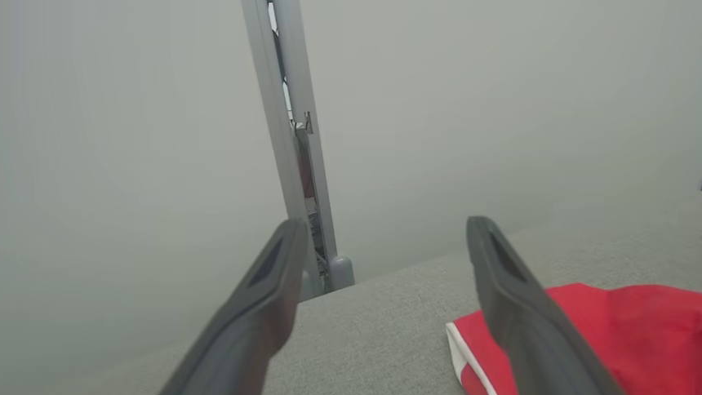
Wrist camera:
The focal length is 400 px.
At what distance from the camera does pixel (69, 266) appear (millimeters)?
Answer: Roughly 579 mm.
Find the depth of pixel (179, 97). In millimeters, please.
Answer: The depth is 547 mm.
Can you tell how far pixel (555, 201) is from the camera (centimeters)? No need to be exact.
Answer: The camera is 80 cm from pixel (555, 201).
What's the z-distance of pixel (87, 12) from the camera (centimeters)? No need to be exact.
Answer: Roughly 49 cm from the viewpoint.
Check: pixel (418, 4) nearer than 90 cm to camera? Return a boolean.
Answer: true
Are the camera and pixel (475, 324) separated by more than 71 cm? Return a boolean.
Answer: false
